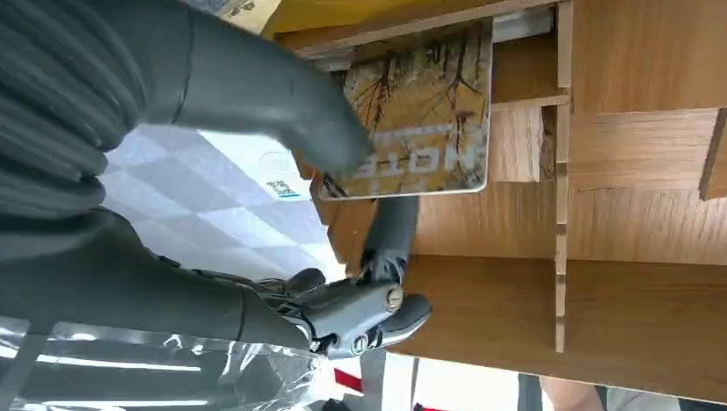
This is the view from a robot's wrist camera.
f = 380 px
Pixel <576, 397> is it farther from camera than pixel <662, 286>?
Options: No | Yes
Yes
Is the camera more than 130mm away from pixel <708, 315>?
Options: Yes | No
Yes
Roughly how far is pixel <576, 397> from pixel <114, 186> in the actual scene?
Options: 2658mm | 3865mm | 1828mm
2658mm
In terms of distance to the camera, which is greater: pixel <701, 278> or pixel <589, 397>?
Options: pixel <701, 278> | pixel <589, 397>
pixel <589, 397>
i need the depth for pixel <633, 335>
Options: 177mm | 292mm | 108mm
177mm
